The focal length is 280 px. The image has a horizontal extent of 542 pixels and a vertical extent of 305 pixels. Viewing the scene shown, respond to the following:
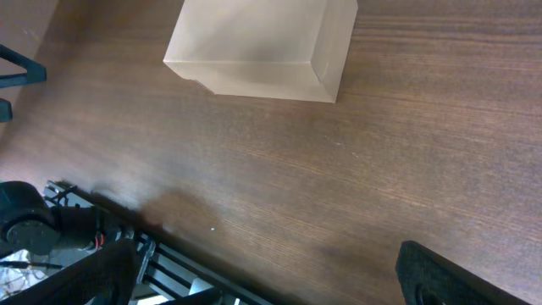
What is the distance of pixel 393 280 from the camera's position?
265 millimetres

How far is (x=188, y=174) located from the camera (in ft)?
1.36

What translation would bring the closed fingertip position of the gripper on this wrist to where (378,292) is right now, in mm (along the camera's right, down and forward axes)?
(108, 104, 173)

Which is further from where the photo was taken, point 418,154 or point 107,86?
point 107,86

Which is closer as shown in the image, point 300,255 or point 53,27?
point 300,255

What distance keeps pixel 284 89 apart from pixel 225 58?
79 millimetres

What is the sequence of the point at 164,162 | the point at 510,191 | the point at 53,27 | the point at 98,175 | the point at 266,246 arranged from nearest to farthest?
the point at 510,191, the point at 266,246, the point at 164,162, the point at 98,175, the point at 53,27

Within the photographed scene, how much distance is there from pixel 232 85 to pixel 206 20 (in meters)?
0.08

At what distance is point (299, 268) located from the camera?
307 millimetres

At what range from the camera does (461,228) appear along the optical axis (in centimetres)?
25.0

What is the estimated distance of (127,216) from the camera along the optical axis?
0.45 m

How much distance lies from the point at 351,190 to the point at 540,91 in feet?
0.63

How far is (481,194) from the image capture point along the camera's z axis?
0.819ft

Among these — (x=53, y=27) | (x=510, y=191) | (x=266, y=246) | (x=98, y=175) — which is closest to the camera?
(x=510, y=191)

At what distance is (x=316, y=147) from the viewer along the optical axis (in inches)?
13.09

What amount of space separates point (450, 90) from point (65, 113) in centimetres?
73.3

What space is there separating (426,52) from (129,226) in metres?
0.46

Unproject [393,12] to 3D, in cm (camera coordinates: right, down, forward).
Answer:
(15.1, -16.8, 33.0)

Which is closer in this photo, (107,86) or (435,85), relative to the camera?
(435,85)

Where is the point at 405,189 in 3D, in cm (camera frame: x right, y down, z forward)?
(13.9, 3.9, 27.9)

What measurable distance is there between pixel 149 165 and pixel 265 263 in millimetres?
258

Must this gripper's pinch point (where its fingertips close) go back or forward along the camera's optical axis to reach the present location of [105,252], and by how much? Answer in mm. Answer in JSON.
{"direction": "back", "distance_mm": 17}

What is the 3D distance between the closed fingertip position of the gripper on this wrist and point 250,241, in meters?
0.26

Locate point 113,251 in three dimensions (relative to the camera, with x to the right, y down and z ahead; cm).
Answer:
(-4.6, 3.0, 8.1)

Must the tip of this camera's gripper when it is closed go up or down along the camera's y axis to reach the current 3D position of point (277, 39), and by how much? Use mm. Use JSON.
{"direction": "up", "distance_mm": 144}

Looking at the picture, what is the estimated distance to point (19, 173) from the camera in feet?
2.13

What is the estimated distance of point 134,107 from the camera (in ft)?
1.68
